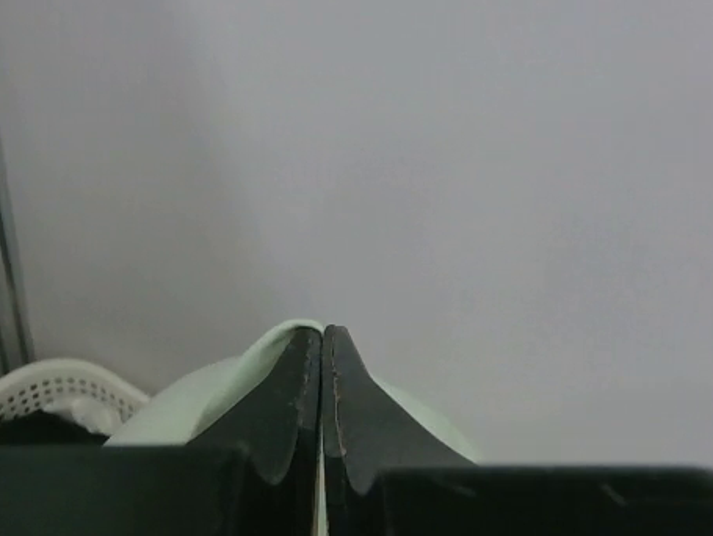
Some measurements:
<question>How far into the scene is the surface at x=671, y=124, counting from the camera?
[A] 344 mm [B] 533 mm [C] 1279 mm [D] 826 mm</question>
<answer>A</answer>
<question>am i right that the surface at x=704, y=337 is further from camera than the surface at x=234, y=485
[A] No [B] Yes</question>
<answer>B</answer>
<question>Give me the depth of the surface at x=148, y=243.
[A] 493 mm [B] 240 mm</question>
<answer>A</answer>
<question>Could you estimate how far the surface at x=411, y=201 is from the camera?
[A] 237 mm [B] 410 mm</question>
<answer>B</answer>
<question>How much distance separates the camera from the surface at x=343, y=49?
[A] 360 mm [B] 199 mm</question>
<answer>A</answer>
